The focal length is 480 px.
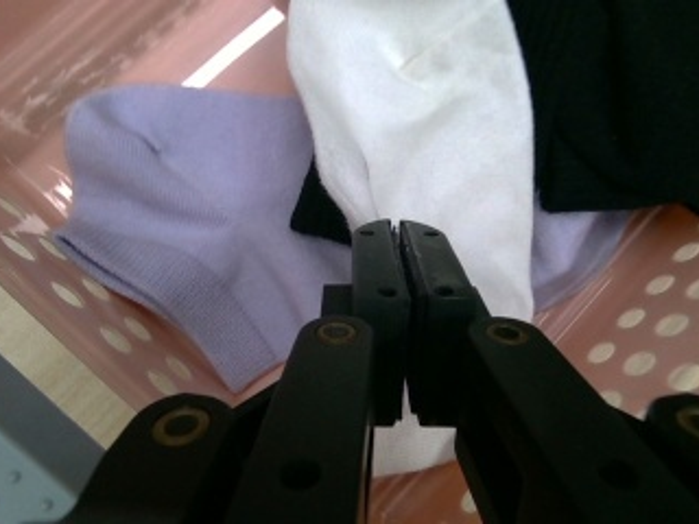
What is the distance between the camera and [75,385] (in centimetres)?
14.8

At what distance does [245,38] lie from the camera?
6.02 inches

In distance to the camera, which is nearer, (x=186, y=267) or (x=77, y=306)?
(x=77, y=306)

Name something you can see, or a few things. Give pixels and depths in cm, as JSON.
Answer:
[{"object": "lavender sock", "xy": [182, 184], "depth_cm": 14.6}, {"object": "black sock", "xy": [654, 97], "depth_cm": 14.2}, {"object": "white sock", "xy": [424, 121], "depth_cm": 14.2}]

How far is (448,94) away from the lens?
14.3 cm

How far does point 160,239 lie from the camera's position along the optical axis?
0.143 m

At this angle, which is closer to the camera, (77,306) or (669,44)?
(77,306)

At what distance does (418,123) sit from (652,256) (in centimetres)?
9.6

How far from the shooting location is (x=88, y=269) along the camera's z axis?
128 mm

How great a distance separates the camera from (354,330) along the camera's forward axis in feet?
0.247

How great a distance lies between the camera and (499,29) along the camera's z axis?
13.8 cm

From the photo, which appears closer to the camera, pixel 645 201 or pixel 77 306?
pixel 77 306

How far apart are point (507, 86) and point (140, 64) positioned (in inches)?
4.44

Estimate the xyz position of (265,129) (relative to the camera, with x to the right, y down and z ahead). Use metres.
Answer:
(-0.027, -0.042, 0.151)

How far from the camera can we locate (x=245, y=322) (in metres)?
0.148

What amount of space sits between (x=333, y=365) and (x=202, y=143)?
0.106m

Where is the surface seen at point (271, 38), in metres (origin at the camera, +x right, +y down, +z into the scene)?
(-0.025, -0.073, 0.154)
